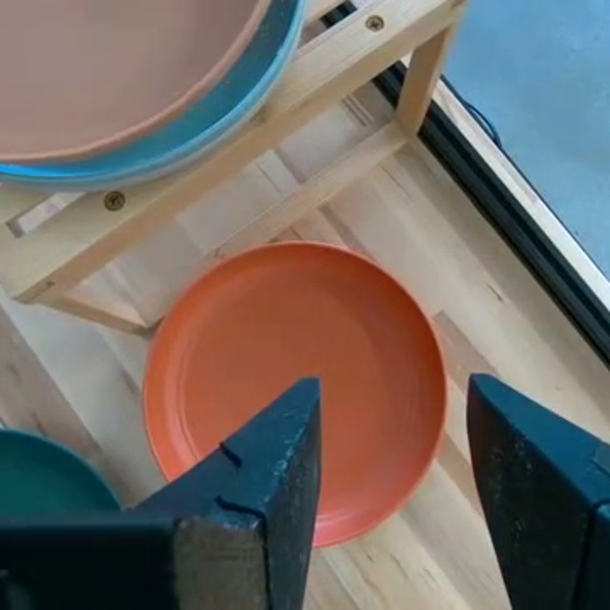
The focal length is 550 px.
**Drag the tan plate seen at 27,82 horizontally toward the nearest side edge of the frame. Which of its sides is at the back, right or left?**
Right

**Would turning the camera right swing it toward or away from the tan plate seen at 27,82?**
Away from

